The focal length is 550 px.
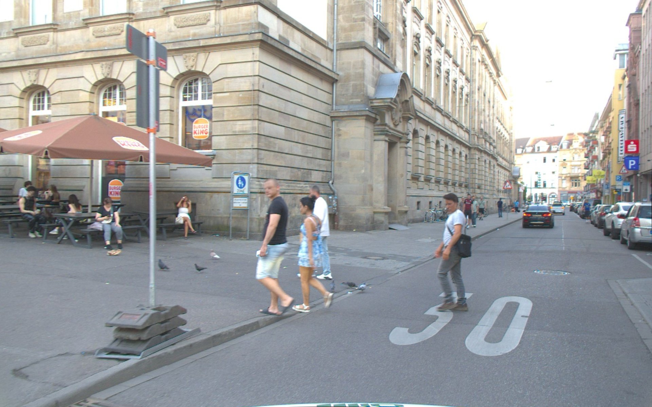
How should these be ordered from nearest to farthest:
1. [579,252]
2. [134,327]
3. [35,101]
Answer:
[134,327] → [579,252] → [35,101]

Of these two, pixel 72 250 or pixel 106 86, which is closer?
pixel 72 250

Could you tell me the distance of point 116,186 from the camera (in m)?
21.1

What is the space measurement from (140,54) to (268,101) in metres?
13.5

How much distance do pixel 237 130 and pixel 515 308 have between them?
12.5 metres

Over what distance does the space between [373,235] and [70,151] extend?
1148 cm

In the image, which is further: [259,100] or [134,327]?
[259,100]

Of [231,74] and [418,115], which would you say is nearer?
[231,74]

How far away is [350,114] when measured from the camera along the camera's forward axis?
23402mm

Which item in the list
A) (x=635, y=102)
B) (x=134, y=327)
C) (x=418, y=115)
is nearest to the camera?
(x=134, y=327)

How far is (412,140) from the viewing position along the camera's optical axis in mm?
33383

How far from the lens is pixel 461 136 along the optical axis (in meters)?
49.8

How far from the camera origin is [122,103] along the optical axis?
2126cm

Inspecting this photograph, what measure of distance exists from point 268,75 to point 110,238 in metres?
7.67

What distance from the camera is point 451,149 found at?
45.5m

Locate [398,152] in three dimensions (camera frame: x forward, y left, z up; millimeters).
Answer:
(27391, -3333, 2266)

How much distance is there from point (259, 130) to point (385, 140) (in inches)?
309

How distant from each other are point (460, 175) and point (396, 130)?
26.1 m

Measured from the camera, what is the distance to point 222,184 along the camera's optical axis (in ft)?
60.7

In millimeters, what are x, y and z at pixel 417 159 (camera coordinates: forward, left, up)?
(35088, -5528, 2499)

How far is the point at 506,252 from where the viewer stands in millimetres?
17449

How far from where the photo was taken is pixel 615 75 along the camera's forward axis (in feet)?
218

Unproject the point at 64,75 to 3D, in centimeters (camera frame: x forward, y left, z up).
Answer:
(2147, 1045, 467)
